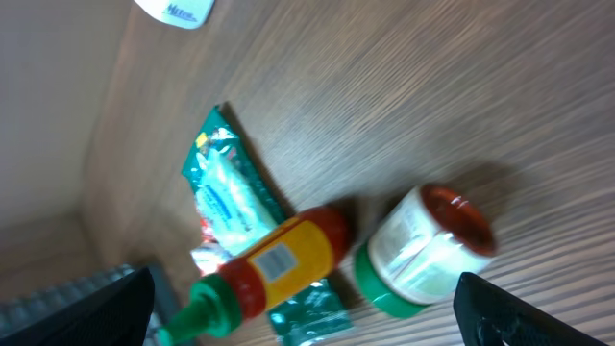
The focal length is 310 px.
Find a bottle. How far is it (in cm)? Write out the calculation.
Position in the image: (300, 253)
Edge pixels: (237, 257), (270, 307)
Span in the image = √((270 - 237)² + (307 - 257)²) = 60 px
Physical span ≈ 4.3 cm
Depth = focal length × physical span / span in the image = 310 × 4.3 / 60 = 22.2 cm
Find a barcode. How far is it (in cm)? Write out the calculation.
Position in the image: (276, 260)
Edge pixels: (260, 271), (290, 252)
Span in the image = √((290 - 260)² + (271 - 252)²) = 36 px
Physical span ≈ 2.7 cm
Depth = focal length × physical span / span in the image = 310 × 2.7 / 36 = 23.2 cm
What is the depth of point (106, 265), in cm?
82.0
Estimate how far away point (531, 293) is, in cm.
21.8
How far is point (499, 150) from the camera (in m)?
0.213
